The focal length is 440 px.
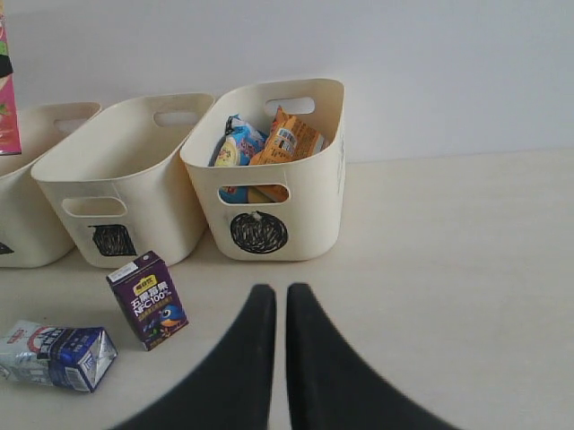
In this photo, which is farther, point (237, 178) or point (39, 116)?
point (39, 116)

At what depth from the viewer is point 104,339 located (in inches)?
17.16

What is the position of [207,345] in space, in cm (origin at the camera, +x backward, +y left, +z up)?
(-44.7, 7.8, -15.1)

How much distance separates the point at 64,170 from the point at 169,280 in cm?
23.5

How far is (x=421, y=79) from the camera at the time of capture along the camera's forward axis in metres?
0.610

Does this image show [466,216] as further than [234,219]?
Yes

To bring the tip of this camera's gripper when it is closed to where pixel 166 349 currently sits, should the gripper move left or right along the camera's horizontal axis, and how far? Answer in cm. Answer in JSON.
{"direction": "left", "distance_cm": 12.0}

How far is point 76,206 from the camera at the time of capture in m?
0.514

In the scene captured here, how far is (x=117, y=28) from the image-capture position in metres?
0.634

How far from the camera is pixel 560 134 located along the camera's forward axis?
24.65 inches

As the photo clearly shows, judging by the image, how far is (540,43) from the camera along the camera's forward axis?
0.561m

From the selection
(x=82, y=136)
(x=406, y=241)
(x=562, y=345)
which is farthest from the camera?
(x=82, y=136)

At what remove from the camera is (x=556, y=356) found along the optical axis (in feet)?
1.230

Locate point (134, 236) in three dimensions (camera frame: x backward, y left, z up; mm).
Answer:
(-514, 174, -47)

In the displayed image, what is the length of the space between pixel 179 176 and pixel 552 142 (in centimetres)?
51.9

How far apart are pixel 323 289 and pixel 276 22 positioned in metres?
0.357

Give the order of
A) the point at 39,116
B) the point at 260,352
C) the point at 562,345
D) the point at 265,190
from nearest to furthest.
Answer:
the point at 260,352, the point at 562,345, the point at 265,190, the point at 39,116

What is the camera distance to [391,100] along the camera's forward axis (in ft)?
2.080

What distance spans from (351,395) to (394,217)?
1.707ft

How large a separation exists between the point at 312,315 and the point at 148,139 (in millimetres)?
655

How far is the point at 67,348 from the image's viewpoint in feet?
1.351

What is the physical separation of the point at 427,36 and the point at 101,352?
530 millimetres

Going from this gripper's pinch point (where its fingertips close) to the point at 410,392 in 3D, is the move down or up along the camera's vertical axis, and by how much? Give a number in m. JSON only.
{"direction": "down", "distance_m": 0.132}

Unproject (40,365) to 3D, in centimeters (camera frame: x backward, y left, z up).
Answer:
(-41.4, 22.7, -15.8)

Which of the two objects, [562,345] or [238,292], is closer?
[562,345]

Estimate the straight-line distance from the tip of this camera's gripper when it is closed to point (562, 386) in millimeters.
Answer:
342

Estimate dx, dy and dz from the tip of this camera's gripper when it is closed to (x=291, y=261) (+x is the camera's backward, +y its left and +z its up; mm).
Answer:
(-411, -7, -47)
